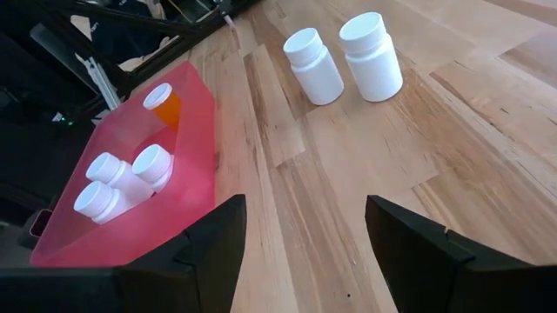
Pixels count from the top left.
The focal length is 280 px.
[request] How far off is point (173, 139) from whoever took this picture, in inches?
[reply] About 16.5 inches
[request] Let me know how far beyond point (432, 299) point (63, 223) sits along the viewing direction. (in inches)
[reply] About 9.6 inches
[request] Please determine how far apart point (432, 299) and point (110, 298) are. (in inches)
[reply] About 2.6 inches
[request] Could you tell me how far apart point (63, 223) and point (265, 172) really are, in inches?
[reply] About 9.3 inches
[request] which is nearer, point (265, 172) or point (281, 256)
[reply] Point (281, 256)
[request] camera to point (110, 298) distance pls
(in inches)
[reply] About 1.4 inches
[request] i need the depth for point (372, 37)
(in inches)
[reply] About 8.7 inches
